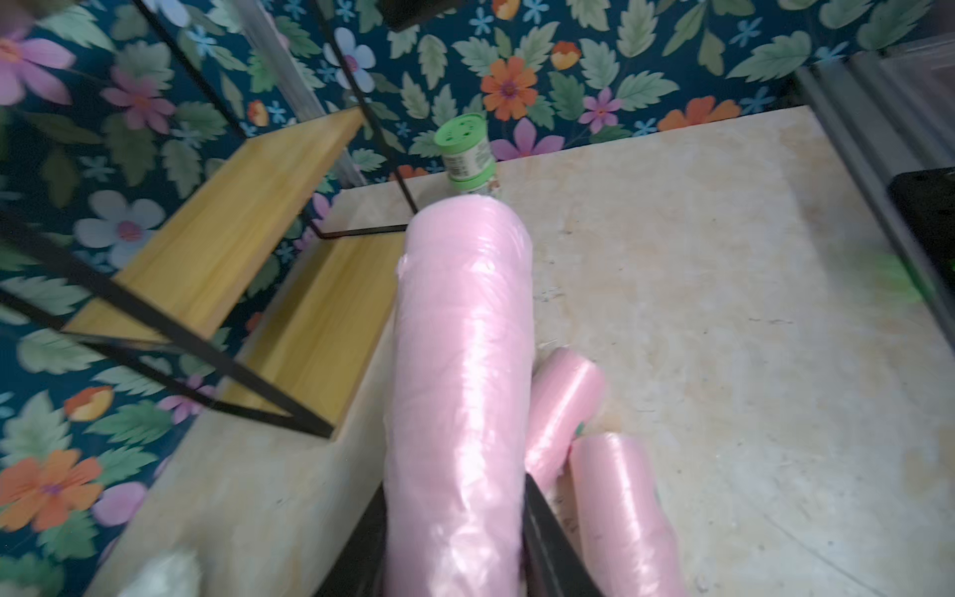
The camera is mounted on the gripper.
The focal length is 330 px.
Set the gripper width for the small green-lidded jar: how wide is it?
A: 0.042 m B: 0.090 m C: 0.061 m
C
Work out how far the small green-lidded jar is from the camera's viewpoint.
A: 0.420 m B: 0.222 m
A
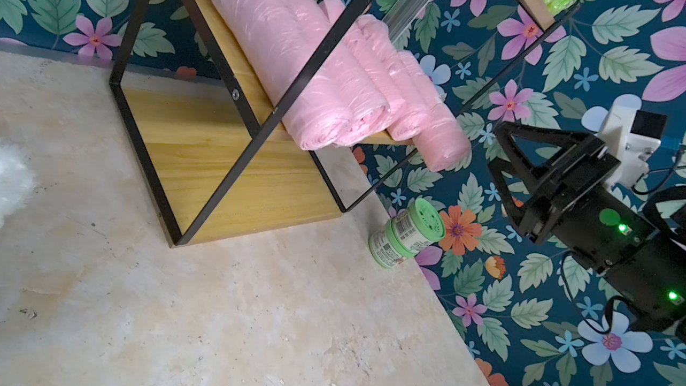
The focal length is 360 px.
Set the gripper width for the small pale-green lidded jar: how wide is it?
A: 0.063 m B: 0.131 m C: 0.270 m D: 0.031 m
A
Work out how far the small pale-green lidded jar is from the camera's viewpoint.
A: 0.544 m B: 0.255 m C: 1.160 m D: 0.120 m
A
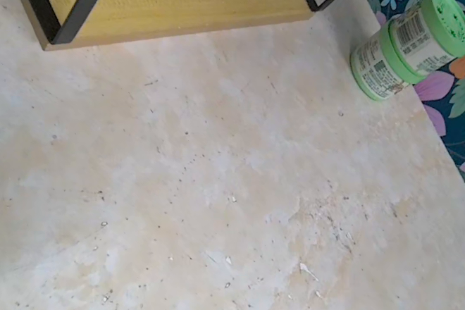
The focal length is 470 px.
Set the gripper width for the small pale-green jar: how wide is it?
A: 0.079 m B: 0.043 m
A
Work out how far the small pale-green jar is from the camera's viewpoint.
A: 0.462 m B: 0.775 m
A
